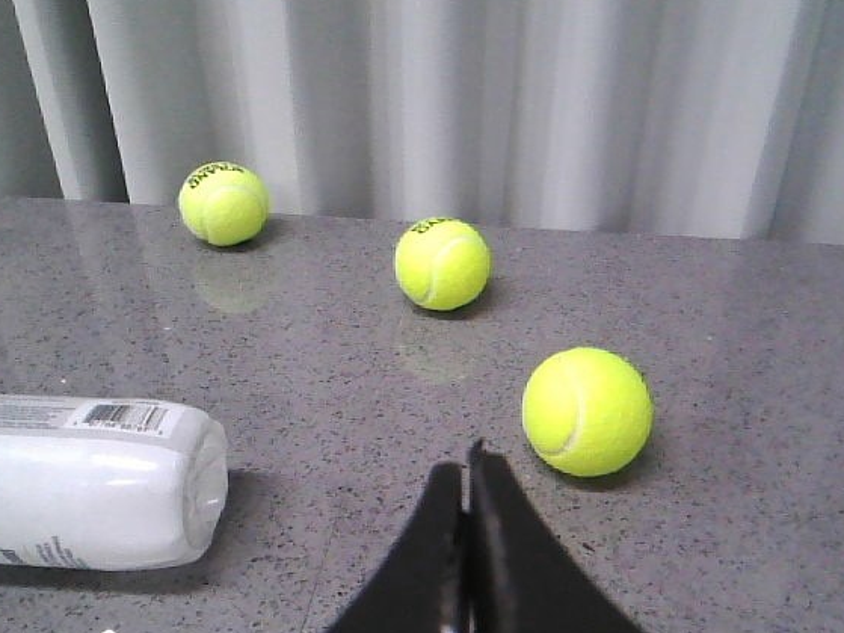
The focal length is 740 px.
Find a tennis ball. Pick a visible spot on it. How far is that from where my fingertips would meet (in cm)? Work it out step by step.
Where the fingertips would meet: at (476, 514), depth ≈ 11.7 cm
Tennis ball: at (588, 407), depth ≈ 36.5 cm
Forward = object depth − fingertip depth = 36.5 − 11.7 = 24.8 cm
Right of the fingertips ≈ 6.1 cm
Down from the fingertips ≈ 1.6 cm
Total distance = √(forward² + right² + down²) = √(24.8² + 6.1² + 1.6²) = 25.6 cm
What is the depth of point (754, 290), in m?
0.581
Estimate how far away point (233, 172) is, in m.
0.591
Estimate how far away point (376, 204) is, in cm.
70.8
